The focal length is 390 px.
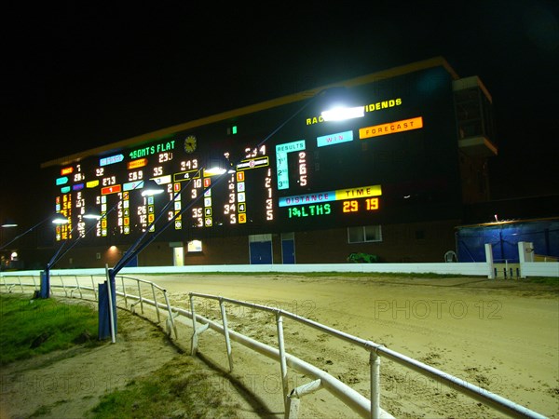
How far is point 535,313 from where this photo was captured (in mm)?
8766

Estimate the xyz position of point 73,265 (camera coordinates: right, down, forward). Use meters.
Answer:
(-19.53, 5.33, 36.97)

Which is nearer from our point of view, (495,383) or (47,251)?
(495,383)

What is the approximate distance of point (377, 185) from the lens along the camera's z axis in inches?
874

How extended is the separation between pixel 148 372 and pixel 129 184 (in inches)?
1161

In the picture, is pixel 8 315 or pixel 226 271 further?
pixel 226 271

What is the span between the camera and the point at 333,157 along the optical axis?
23.5 meters

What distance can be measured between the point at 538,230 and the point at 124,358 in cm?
1818

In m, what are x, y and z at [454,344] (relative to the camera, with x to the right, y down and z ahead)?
(2.99, 2.32, 6.68)

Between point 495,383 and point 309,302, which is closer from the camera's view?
point 495,383

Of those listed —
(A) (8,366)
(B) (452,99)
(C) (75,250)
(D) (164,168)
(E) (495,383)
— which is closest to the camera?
(E) (495,383)

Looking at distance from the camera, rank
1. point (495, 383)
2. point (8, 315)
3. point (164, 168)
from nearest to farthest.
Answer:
1. point (495, 383)
2. point (8, 315)
3. point (164, 168)

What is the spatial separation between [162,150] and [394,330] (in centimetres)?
2777

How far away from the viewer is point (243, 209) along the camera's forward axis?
26406 mm

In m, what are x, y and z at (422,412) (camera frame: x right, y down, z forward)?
(1.51, 2.14, 4.12)

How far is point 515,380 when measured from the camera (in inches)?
203

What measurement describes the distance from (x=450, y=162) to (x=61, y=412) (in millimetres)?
20376

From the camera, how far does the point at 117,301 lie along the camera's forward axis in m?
14.1

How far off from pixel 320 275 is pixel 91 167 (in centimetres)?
2742

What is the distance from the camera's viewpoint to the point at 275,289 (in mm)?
14898

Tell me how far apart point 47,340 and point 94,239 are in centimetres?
2787

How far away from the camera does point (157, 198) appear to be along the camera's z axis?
3094 centimetres

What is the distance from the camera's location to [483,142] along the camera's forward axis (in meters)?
21.1
